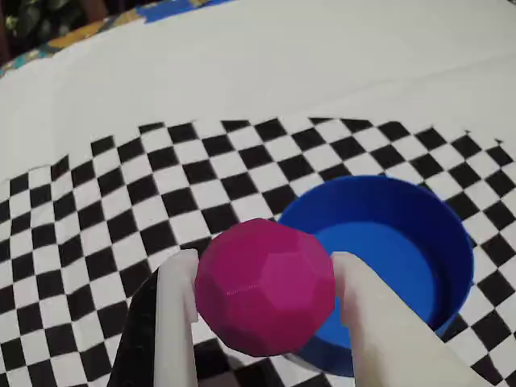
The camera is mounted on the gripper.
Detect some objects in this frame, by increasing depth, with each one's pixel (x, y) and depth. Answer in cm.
- blue round container: [414, 242], 25.1 cm
- black white checkered cloth: [80, 234], 25.6 cm

